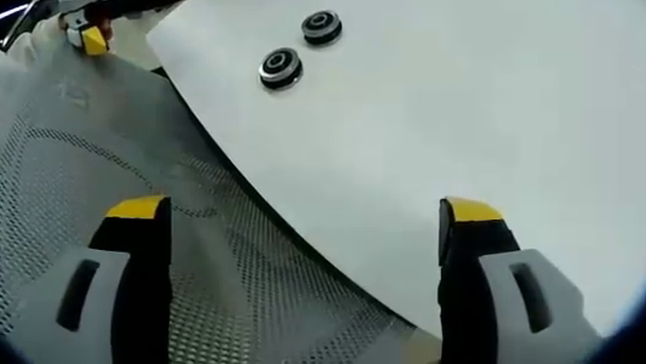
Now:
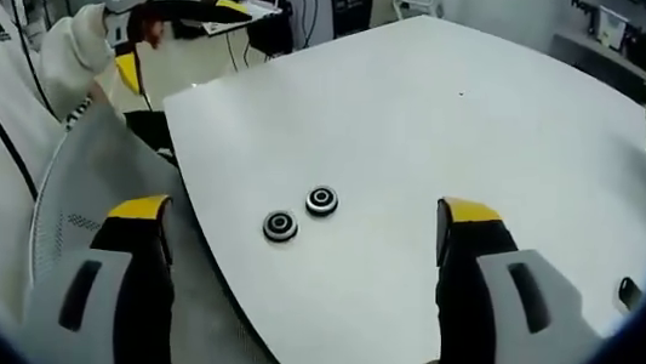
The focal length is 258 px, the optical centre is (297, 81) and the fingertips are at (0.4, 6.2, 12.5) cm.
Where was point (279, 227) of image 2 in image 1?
[276, 65]
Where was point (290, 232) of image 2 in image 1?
[290, 69]
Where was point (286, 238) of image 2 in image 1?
[286, 80]
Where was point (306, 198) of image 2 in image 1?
[302, 28]
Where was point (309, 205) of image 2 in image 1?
[307, 34]
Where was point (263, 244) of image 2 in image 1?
[261, 94]
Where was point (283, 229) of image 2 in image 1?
[280, 67]
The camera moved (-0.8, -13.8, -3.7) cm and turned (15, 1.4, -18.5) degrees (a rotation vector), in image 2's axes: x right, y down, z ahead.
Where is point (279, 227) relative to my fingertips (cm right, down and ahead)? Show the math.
Match in image 1: (276, 65)
Lens distortion: too large to triangulate
Estimated depth: about 28.0 cm
Right of the camera: about -2.3 cm
Down from the camera: about 17.9 cm
Offset = (right, down, depth) - fingertips = (-2.3, 17.9, 28.0) - (0.4, 6.2, 12.5) = (-2.7, 11.7, 15.5) cm
Would closing now pinch that exact spot? no
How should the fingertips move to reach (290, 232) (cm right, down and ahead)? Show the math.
Match in image 1: (290, 69)
Lens distortion: too large to triangulate
Estimated depth: about 27.5 cm
Right of the camera: about -0.9 cm
Down from the camera: about 18.3 cm
Offset = (right, down, depth) - fingertips = (-0.9, 18.3, 27.5) - (0.4, 6.2, 12.5) = (-1.3, 12.1, 15.0) cm
Would closing now pinch that exact spot? no
